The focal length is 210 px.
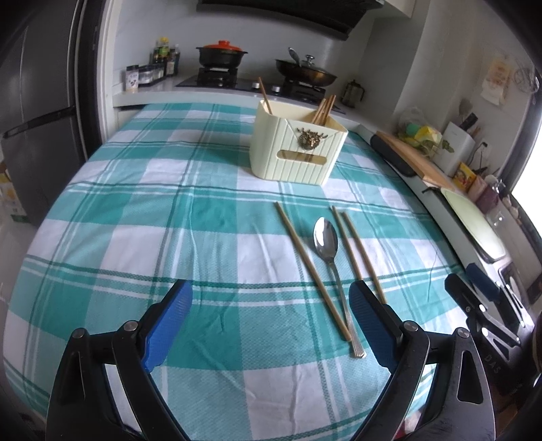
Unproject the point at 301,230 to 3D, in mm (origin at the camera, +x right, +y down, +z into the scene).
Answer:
(49, 8, 316)

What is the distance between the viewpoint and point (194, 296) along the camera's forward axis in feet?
0.679

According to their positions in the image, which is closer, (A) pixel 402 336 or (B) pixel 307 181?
(A) pixel 402 336

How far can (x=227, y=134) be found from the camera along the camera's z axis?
1.654ft

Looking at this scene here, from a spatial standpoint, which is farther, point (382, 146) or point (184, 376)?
point (382, 146)

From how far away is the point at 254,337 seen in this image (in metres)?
0.191

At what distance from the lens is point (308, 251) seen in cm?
29.1

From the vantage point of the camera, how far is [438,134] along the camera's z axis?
0.658 meters

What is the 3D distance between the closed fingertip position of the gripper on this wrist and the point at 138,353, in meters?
0.091

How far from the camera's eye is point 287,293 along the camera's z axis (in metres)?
0.234

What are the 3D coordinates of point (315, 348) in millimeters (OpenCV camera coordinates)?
(49, 132, 192)

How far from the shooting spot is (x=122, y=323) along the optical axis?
0.160 m

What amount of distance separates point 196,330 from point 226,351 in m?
0.036

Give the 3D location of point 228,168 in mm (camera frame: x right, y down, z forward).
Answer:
(-78, -109, 390)

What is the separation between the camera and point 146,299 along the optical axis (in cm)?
18.8

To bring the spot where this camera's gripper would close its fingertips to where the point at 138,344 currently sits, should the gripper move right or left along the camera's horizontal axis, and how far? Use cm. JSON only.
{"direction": "left", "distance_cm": 5.1}

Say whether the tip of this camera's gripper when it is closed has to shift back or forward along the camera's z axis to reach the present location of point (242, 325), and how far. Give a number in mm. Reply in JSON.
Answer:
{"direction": "forward", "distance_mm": 67}

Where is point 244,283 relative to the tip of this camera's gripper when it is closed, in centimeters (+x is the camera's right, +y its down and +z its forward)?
(-2.8, 3.3, 10.3)

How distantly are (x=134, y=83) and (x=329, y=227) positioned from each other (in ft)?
2.892

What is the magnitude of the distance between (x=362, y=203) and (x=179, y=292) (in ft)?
1.334

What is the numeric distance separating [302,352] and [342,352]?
0.049 meters

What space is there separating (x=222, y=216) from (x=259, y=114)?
0.210m

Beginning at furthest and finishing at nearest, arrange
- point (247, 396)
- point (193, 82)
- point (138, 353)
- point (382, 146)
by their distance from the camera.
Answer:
1. point (193, 82)
2. point (382, 146)
3. point (247, 396)
4. point (138, 353)

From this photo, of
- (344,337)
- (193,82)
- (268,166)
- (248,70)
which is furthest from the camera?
(248,70)

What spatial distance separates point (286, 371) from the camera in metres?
0.169

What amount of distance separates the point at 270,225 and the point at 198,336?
18.4 cm

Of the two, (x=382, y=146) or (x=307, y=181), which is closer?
(x=307, y=181)
